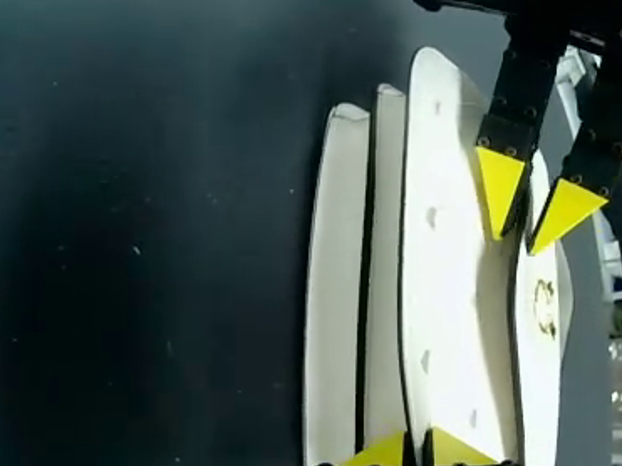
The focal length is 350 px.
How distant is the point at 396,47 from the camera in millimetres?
229

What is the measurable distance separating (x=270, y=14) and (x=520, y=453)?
25.8cm

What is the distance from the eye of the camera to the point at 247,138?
152mm

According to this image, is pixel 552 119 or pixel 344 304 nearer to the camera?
pixel 344 304

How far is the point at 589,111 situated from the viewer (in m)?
0.10

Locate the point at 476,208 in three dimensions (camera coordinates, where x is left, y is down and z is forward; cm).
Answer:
(-6.8, -1.2, 13.6)

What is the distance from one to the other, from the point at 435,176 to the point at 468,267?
37 millimetres

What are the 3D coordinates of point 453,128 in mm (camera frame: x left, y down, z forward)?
(-58, -47, 140)

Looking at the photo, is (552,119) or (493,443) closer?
(493,443)

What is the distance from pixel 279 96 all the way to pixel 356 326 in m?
0.11

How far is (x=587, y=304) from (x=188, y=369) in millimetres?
394

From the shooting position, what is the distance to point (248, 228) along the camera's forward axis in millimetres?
142

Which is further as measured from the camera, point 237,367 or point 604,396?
point 604,396

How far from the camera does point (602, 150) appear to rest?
0.10 metres

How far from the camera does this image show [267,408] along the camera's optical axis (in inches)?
4.82

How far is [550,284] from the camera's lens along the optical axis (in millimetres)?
146

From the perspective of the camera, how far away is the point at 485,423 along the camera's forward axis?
0.348 feet
